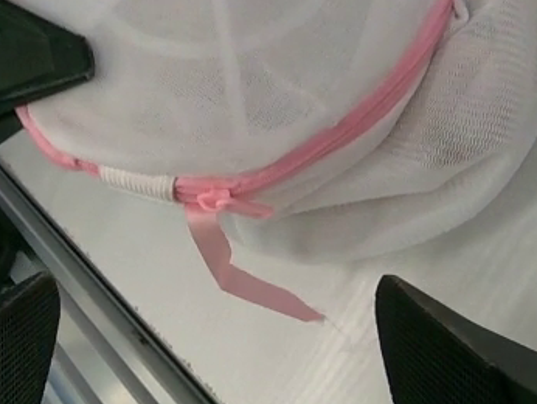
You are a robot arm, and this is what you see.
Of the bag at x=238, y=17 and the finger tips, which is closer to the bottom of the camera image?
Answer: The finger tips.
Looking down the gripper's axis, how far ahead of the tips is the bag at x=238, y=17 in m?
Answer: 0.073 m.
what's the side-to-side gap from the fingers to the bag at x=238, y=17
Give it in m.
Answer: Right: 0.006 m.
